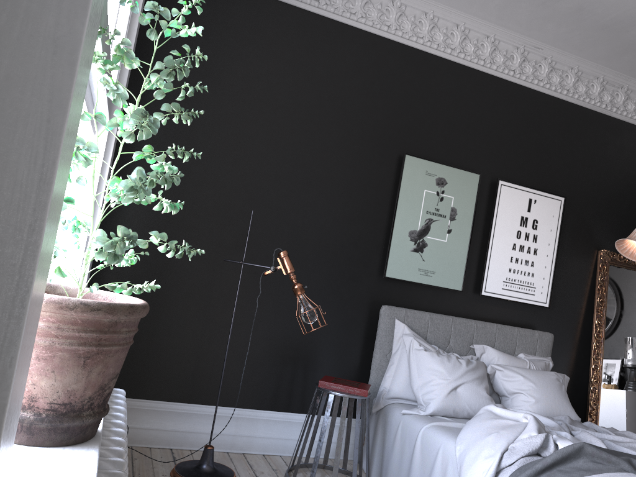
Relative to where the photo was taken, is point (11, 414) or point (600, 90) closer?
point (11, 414)

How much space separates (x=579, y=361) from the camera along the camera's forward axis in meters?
5.37

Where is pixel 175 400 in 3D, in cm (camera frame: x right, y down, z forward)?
(-106, 112, 409)

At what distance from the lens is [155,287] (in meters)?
1.48

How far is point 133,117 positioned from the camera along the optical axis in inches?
48.2

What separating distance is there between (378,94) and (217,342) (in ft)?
7.95

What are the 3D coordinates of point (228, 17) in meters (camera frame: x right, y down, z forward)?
(-0.69, -1.78, 4.22)

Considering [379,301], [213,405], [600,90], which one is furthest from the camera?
[600,90]

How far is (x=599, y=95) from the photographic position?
17.7 feet

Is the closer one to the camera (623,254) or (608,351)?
(623,254)

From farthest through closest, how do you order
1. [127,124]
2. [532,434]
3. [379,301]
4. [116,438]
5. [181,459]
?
[379,301]
[181,459]
[532,434]
[116,438]
[127,124]

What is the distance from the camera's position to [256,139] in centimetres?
429

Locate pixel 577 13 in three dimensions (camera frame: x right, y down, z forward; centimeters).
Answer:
(212, -192, 450)

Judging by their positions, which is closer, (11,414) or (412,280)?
(11,414)

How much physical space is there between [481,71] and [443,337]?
2.42 metres

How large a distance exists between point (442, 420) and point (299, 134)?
242 cm

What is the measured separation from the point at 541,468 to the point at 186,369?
252cm

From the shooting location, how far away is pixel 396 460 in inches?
153

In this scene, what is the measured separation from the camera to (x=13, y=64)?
86cm

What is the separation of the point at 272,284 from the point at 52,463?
10.5 feet

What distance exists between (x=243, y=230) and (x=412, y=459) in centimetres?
204

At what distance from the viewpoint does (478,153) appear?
16.3 ft

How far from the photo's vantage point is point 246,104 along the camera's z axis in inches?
168
